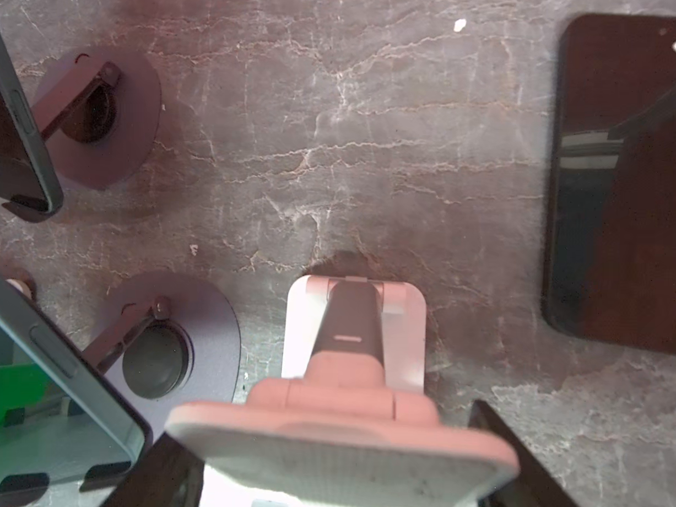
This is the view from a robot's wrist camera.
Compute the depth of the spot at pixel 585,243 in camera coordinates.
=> 17cm
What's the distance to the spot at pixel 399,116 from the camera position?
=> 19cm
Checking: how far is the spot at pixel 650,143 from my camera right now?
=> 17cm
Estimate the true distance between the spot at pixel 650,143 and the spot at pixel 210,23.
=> 24cm
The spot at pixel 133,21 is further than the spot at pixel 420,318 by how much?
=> 3cm
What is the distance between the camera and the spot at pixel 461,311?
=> 18cm
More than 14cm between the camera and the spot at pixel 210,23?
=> yes
